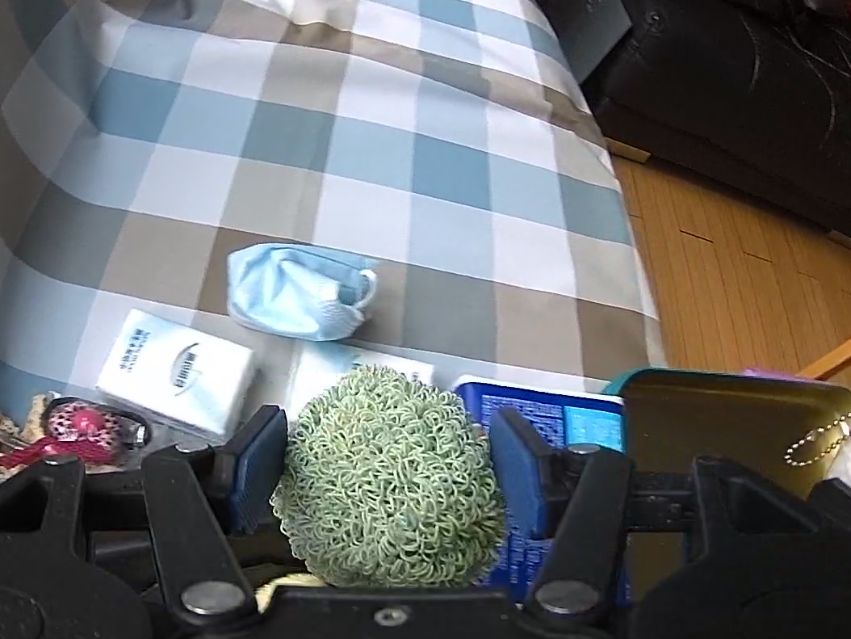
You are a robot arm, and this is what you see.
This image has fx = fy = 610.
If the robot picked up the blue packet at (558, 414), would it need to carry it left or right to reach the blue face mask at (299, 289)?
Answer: left
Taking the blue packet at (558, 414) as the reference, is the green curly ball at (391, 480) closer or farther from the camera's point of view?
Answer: closer
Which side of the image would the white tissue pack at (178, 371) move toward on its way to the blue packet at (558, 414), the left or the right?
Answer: right
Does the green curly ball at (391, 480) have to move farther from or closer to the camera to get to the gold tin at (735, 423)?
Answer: farther
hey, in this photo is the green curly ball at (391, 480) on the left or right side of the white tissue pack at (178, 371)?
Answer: right
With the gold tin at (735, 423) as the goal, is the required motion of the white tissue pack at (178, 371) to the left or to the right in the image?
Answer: right
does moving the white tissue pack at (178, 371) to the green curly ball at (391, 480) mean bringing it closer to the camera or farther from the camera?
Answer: closer
